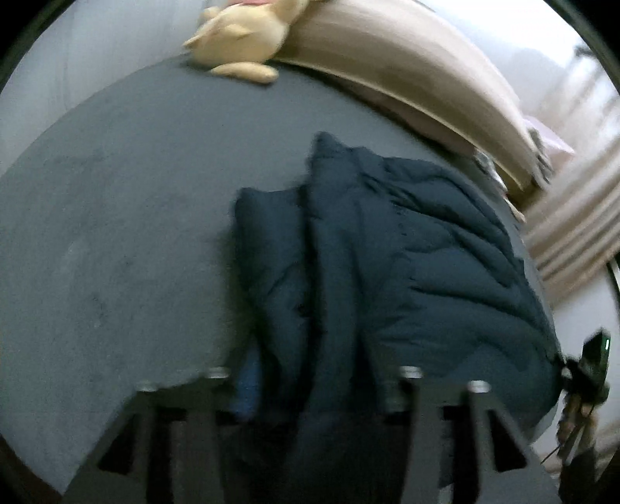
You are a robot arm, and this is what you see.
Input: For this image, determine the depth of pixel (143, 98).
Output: The depth is 0.227 m.
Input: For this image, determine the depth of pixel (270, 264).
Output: The depth is 0.119 m.
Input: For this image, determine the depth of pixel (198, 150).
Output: The depth is 0.217 m.
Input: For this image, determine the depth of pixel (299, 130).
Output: The depth is 0.312 m.
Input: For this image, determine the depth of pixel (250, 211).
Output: The depth is 0.130 m.
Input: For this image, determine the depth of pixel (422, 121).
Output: The depth is 0.549 m.
